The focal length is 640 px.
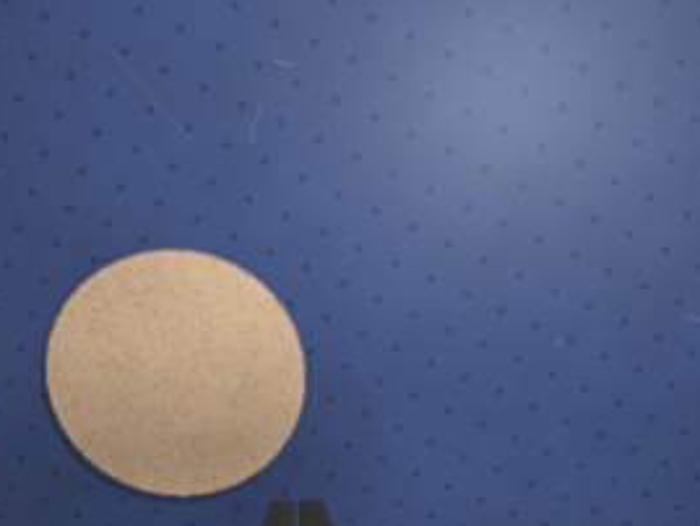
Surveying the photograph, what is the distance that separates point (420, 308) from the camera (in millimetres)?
224

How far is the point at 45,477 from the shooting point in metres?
0.227

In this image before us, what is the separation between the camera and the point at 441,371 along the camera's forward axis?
0.228m

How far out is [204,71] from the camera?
0.671 feet

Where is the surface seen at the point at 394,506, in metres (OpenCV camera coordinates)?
(0.016, 0.091, 0.237)

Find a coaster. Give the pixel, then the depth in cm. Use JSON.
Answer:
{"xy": [175, 373], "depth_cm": 21.8}

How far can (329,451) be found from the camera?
23.1cm

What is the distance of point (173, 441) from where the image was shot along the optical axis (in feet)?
0.731

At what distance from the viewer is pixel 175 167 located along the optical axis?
8.24 inches

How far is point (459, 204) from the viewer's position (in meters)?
0.218
